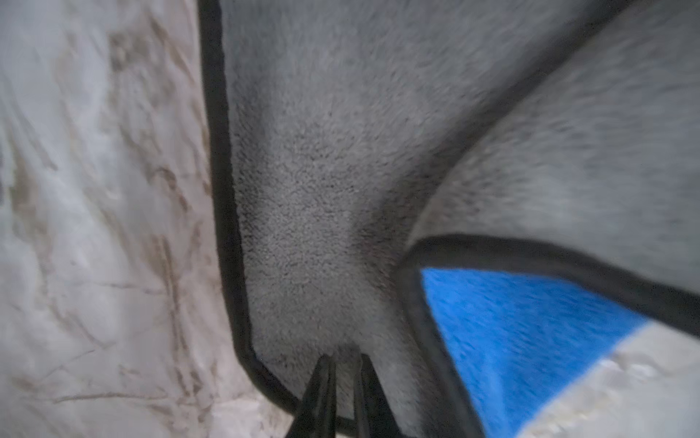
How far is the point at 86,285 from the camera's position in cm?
10.7

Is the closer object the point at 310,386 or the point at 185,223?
the point at 310,386

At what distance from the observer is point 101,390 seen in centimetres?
12.3

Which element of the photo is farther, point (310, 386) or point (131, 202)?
point (131, 202)

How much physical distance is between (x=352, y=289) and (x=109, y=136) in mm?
104

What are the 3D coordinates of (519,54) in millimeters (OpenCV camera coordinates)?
(44, -41, 62)

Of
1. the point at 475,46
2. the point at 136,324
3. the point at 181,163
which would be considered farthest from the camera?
the point at 136,324

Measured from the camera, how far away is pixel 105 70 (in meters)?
0.083

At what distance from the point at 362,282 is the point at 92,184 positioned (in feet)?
0.360

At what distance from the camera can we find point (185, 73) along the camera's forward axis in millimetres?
81

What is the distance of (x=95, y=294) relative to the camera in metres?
0.108

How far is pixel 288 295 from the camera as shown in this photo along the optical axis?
0.326 ft

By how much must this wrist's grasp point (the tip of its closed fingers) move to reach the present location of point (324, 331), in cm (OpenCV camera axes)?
(-0.9, -0.9, 0.6)

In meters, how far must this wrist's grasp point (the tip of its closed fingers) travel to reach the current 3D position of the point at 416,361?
0.028

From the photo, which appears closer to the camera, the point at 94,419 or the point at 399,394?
the point at 399,394

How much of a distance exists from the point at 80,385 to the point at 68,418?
0.026 meters

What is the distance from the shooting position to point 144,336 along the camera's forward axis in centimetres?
11.1

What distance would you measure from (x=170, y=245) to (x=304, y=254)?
5.5 centimetres

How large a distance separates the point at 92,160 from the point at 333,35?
0.322 ft

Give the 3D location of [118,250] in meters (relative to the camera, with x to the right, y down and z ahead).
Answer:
(-0.094, 0.010, 0.101)

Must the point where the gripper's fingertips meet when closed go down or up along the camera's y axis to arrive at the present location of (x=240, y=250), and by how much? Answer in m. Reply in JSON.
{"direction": "up", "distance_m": 0.041}

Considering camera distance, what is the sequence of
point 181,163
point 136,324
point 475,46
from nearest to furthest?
point 475,46 → point 181,163 → point 136,324

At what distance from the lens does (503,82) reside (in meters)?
0.065

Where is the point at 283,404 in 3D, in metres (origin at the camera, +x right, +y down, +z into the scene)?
(-0.029, 0.078, 0.113)

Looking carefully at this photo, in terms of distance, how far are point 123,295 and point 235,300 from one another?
5.1 cm

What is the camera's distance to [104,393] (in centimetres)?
12.3

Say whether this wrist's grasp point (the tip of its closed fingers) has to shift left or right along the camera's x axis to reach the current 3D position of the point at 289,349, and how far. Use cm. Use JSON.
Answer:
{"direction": "left", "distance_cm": 2.5}
